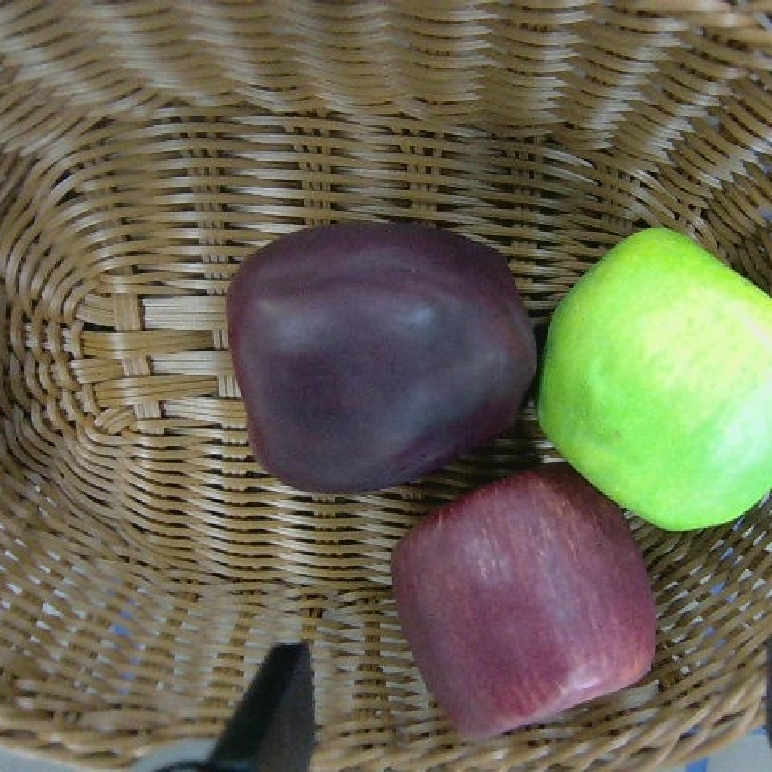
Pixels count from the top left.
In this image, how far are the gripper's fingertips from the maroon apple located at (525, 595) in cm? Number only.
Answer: 4.4
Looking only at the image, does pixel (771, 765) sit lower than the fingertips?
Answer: yes
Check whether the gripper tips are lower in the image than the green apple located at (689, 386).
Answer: yes
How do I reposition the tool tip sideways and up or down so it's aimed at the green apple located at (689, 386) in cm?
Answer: right by 4.2 / up by 5.4
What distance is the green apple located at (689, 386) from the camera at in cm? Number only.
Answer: 19.1
